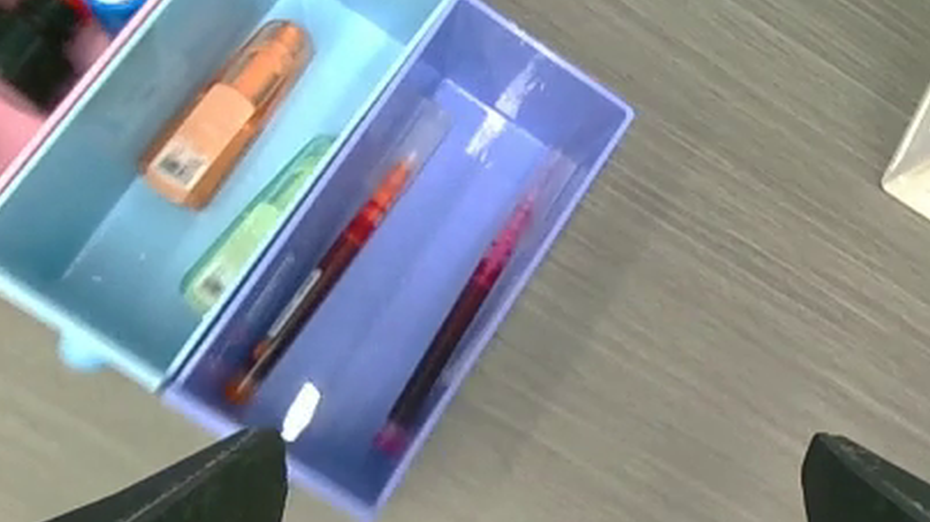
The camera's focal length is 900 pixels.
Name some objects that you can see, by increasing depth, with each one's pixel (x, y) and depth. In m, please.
green plastic object: [224, 263]; 0.334 m
orange plastic bottle: [192, 159]; 0.336 m
red pen: [408, 408]; 0.349 m
red pen: [427, 134]; 0.365 m

